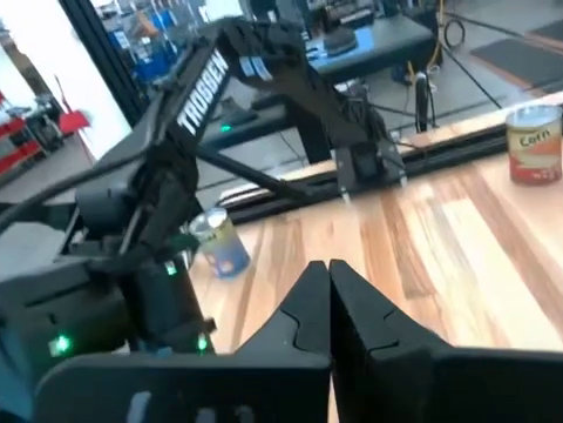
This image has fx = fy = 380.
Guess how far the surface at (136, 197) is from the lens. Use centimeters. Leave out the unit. 25.3
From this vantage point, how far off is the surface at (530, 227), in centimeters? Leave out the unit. 49.4
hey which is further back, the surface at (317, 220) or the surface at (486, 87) surface at (486, 87)
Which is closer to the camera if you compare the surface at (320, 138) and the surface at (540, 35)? surface at (320, 138)
